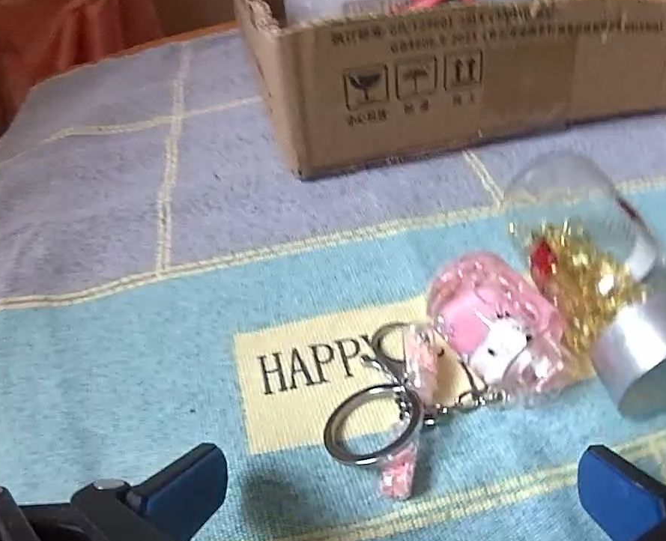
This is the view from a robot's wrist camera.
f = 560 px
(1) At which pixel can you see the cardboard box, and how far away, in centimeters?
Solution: <483, 71>, 25.0 cm
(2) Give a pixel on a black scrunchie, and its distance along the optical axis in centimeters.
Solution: No black scrunchie in view
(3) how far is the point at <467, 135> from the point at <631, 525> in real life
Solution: 21.6 cm
